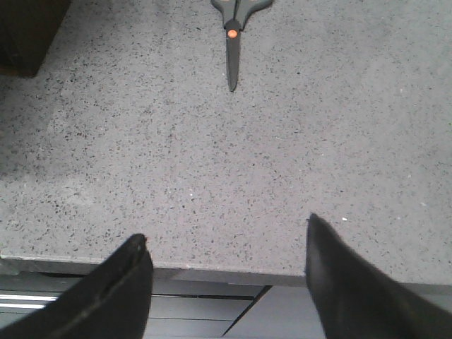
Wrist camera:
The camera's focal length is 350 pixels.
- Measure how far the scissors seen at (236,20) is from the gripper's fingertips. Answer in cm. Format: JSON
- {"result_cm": 35}
